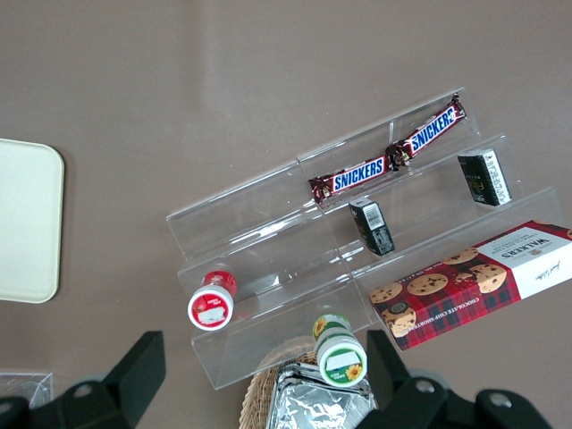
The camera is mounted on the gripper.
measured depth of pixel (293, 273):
59.4 cm.
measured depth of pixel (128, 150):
55.5 cm.
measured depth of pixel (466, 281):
37.8 cm.
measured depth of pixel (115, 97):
54.6 cm.
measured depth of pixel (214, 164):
56.5 cm.
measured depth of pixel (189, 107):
55.4 cm.
